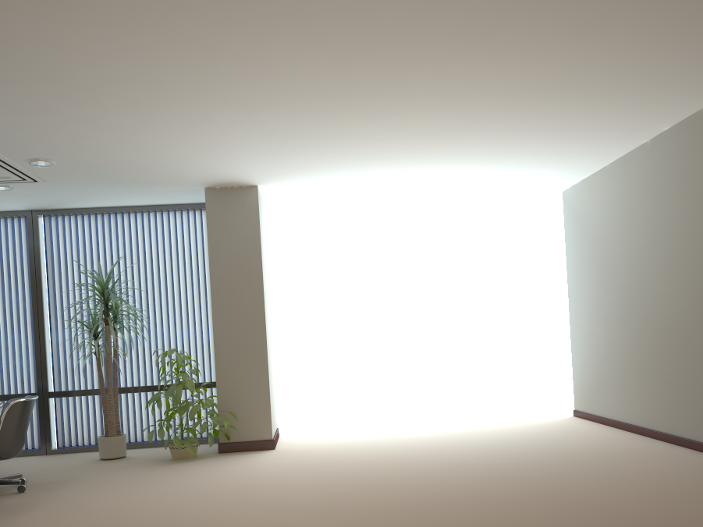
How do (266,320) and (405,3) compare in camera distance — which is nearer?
(405,3)

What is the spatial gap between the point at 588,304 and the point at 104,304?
229 inches

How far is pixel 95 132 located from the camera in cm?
590

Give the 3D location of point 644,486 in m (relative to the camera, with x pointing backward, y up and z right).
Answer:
(-4.89, -1.64, 2.17)

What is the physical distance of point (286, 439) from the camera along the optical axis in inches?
336

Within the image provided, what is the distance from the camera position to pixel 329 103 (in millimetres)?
5488

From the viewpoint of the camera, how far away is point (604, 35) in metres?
4.52

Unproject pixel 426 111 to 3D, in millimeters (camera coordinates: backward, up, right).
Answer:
(-5812, 1233, 616)

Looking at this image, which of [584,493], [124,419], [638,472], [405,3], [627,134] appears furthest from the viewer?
[124,419]

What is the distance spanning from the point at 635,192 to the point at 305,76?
4.13m

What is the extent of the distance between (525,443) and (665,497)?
2589mm

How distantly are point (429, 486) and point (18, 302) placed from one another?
19.8 ft

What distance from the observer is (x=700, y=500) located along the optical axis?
4386 mm

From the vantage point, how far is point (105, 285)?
7820mm

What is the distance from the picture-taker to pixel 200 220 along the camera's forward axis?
8.93 meters

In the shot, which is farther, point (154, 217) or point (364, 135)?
point (154, 217)

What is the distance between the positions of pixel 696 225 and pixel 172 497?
5132 mm

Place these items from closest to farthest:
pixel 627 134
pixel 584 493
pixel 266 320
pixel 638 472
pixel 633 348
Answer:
1. pixel 584 493
2. pixel 638 472
3. pixel 627 134
4. pixel 633 348
5. pixel 266 320

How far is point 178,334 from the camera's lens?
28.8ft

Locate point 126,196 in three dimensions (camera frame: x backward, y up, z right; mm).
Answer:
(-8243, 774, -2632)

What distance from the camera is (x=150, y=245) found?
8925 mm

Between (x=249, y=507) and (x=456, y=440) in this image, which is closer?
(x=249, y=507)

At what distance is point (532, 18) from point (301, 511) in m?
3.55
